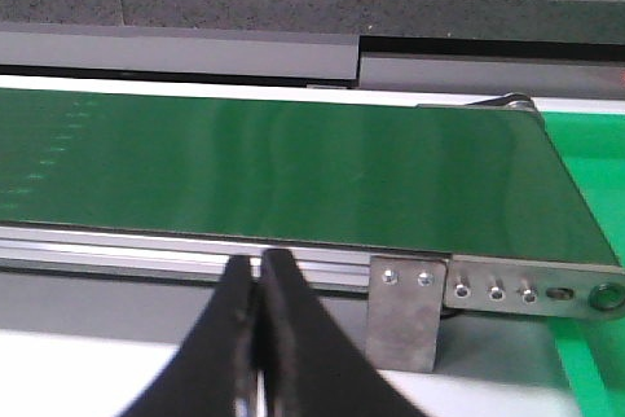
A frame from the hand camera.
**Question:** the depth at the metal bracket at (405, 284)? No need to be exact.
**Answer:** Approximately 0.30 m.

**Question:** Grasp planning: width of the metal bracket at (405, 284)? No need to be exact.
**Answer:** I'd estimate 0.03 m.

